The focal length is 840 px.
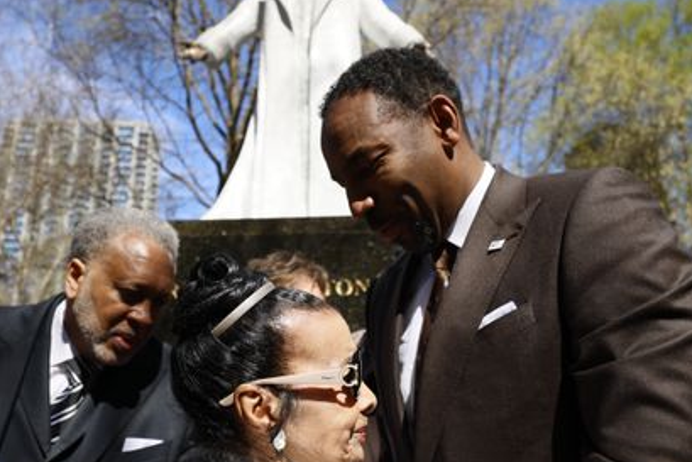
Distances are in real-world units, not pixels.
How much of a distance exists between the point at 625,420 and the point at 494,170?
30.5 inches

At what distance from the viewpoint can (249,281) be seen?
6.25 feet

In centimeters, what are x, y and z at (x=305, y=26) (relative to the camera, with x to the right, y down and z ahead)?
(-36, -180, 747)

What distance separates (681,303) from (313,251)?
448 centimetres

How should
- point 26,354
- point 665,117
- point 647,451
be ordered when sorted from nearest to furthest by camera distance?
point 647,451 < point 26,354 < point 665,117

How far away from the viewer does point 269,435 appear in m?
1.73

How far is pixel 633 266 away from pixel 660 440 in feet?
1.02

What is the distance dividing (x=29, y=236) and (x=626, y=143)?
15.4 m

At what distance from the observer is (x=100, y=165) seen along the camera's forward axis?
1877cm

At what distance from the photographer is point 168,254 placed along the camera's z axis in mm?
3575

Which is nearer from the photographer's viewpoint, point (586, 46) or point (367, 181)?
point (367, 181)

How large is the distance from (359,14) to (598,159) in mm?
15620

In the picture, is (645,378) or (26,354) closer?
(645,378)

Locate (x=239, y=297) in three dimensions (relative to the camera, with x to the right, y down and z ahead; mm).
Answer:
(-238, 148, 1878)

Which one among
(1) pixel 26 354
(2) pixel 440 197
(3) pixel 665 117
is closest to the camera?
(2) pixel 440 197

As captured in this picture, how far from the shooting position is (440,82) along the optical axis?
6.75ft

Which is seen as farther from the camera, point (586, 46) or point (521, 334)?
point (586, 46)

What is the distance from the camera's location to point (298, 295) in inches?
75.3

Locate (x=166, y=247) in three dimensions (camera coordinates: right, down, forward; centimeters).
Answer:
(-77, 7, 360)

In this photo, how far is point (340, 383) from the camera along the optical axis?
5.88ft

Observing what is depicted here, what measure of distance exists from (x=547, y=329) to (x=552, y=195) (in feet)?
0.99

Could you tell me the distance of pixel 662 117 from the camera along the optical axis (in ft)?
75.4

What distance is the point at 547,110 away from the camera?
2042cm
